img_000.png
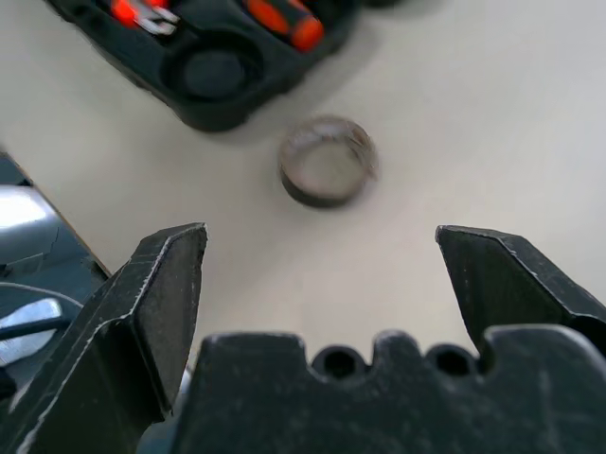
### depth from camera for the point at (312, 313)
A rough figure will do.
188 millimeters from the camera.

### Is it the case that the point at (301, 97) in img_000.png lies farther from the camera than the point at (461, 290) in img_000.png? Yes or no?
yes

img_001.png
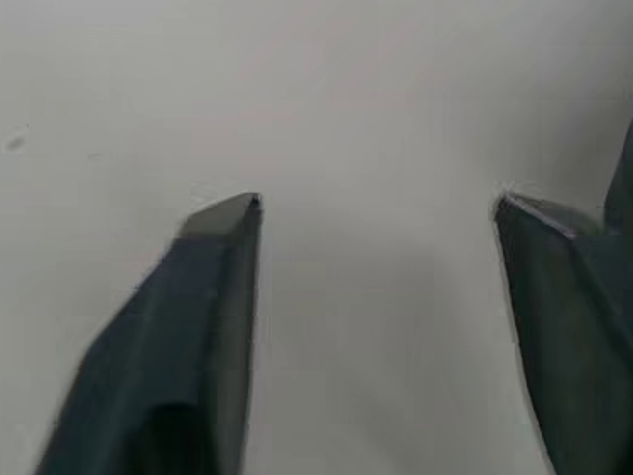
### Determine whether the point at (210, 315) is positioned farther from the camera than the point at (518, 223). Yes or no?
no

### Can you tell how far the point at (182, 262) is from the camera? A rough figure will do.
It's roughly 74 millimeters from the lens.

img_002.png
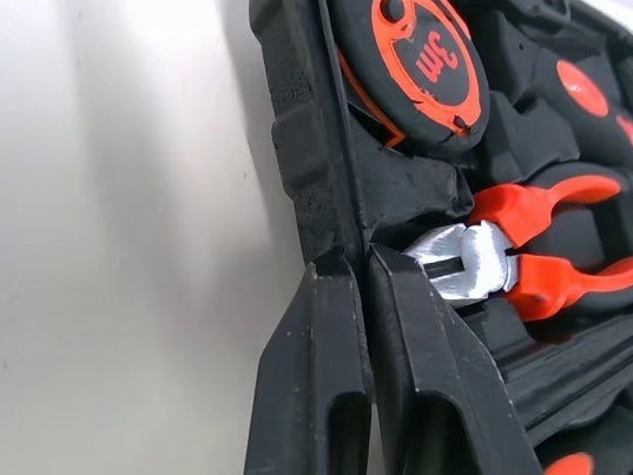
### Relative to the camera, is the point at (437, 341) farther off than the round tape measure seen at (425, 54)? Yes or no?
no

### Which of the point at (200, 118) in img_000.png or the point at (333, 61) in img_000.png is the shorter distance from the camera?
The point at (200, 118) in img_000.png is closer to the camera.

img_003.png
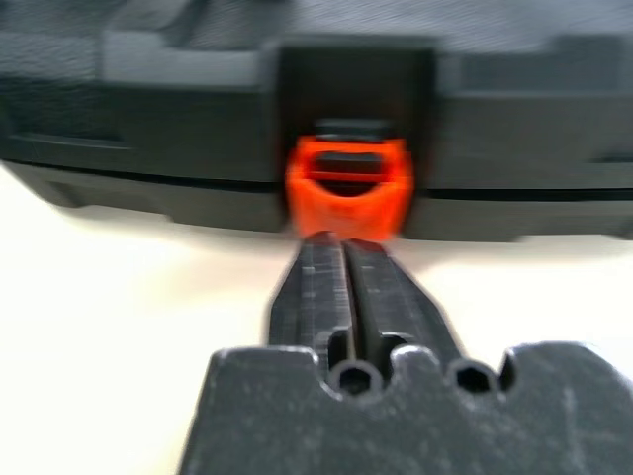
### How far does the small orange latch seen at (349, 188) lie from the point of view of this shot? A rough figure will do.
95 millimeters.

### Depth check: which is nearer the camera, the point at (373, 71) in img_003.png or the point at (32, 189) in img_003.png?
The point at (373, 71) in img_003.png sits closer.

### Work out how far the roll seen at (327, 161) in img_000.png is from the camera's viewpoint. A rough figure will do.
Its depth is about 214 millimeters.

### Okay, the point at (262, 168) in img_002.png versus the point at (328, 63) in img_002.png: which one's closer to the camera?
The point at (328, 63) in img_002.png is the nearer one.

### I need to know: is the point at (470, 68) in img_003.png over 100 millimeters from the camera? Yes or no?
no

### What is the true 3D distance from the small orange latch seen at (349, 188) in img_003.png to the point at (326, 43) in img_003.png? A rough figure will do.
That's roughly 32 millimeters.

